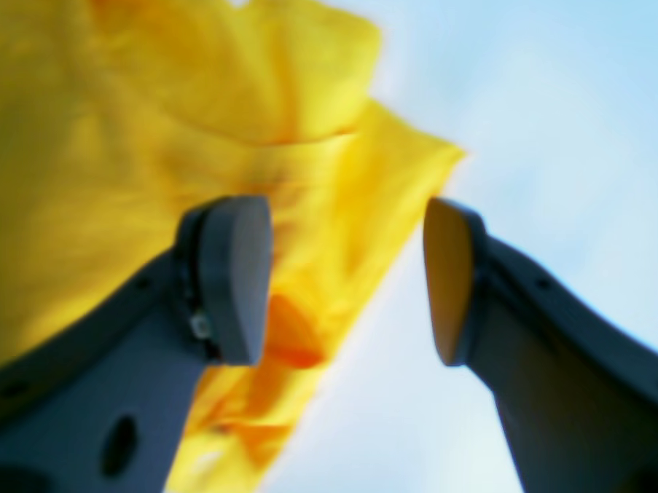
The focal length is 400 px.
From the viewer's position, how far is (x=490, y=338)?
0.273 ft

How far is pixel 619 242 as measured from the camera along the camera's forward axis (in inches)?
8.19

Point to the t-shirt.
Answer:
(95, 164)

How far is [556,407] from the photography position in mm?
64

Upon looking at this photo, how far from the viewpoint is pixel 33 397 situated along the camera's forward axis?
53 mm

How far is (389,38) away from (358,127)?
0.054m

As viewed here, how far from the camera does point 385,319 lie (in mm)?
203

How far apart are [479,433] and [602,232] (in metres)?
0.125

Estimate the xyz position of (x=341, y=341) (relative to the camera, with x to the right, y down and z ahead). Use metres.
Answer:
(0.007, 0.048, 0.201)

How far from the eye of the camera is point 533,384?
6.9 cm

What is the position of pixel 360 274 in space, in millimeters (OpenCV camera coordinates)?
(16, 14, 202)

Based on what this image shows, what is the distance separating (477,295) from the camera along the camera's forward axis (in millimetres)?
83

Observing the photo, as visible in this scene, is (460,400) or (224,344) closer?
(224,344)

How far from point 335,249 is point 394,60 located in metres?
0.107

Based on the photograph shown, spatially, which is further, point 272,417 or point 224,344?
point 272,417

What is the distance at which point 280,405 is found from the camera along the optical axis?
0.196m

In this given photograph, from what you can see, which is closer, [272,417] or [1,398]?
[1,398]

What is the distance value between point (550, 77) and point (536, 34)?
2.6cm
